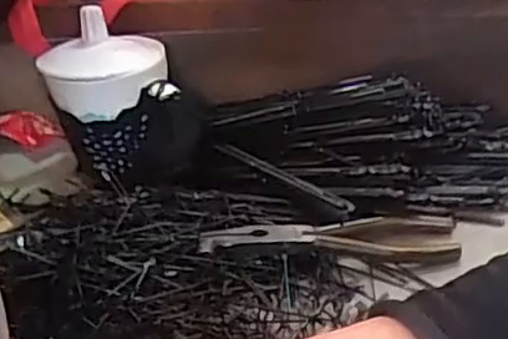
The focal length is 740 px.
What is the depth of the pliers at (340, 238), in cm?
47.0
